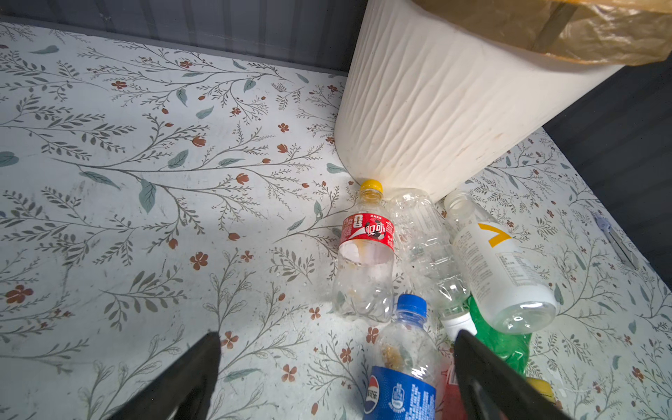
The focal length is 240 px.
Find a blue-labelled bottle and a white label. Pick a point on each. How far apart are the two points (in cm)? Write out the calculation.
Blue-labelled bottle: at (404, 379), depth: about 19.4 cm
White label: at (495, 263), depth: about 24.9 cm
Difference in the image plane: about 13.6 cm
Depth difference = 24.9 - 19.4 = 5.5 cm
Total distance = sqrt(difference in the image plane^2 + depth difference^2) = sqrt(13.6^2 + 5.5^2) = 14.7 cm
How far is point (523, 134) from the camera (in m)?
0.239
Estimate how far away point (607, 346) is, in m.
0.350
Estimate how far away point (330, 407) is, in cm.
21.7
